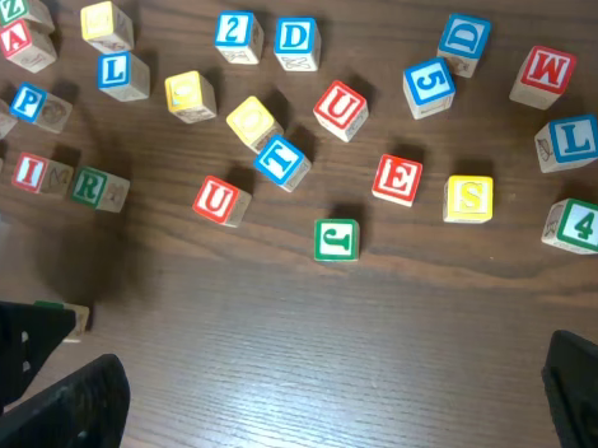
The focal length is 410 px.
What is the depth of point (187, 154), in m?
0.362
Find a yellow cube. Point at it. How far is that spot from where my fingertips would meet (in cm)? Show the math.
Where the fingertips would meet: pixel (321, 378), depth ~ 9.5 cm
Yellow cube: pixel (470, 190), depth ~ 28.8 cm
Ahead = object depth - fingertip depth = 28.8 - 9.5 = 19.3 cm
Right of the fingertips ~ 10.3 cm
Down from the fingertips ~ -6.1 cm
Straight-line distance = sqrt(ahead**2 + right**2 + down**2) = sqrt(19.3**2 + 10.3**2 + (-6.1)**2) = 22.7 cm
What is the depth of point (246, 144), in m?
0.323
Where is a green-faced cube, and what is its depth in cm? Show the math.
Pixel: (579, 220)
Opposite edges: (570, 251), (585, 202)
Apparent span = sqrt((585 - 570)**2 + (251 - 202)**2) = 51 px
Real span ~ 3.4 cm
Distance = focal length * real span / apparent span = 410 * 3.4 / 51 = 27.3 cm
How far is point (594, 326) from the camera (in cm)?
29.4
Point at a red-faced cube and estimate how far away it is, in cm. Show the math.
Pixel: (396, 183)
Opposite edges: (391, 200), (403, 159)
Apparent span = sqrt((403 - 391)**2 + (200 - 159)**2) = 43 px
Real span ~ 3.0 cm
Distance = focal length * real span / apparent span = 410 * 3.0 / 43 = 28.6 cm
